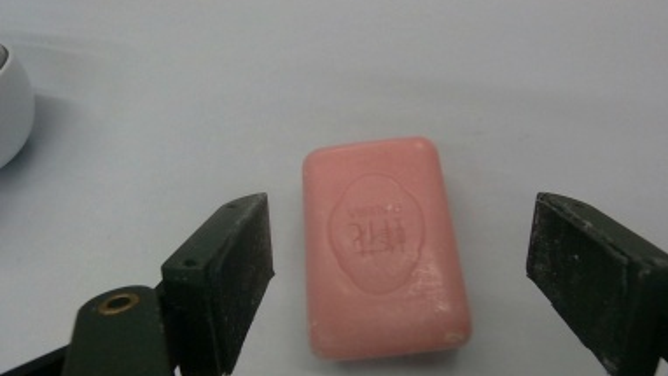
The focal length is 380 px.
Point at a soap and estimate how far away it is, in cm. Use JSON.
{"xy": [382, 245], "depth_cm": 12.7}
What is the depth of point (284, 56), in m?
0.20
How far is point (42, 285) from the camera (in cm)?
16.2
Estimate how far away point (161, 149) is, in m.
0.18
